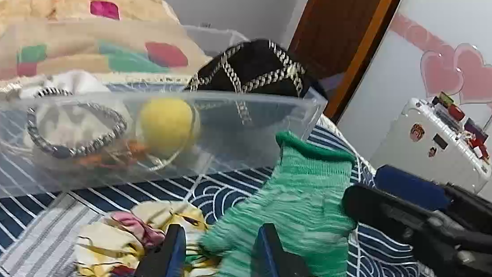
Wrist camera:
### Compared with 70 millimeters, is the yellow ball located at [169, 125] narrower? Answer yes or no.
yes

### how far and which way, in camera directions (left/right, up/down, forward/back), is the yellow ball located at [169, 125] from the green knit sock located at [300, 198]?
left 75 millimeters, then up 42 millimeters, then forward 13 millimeters

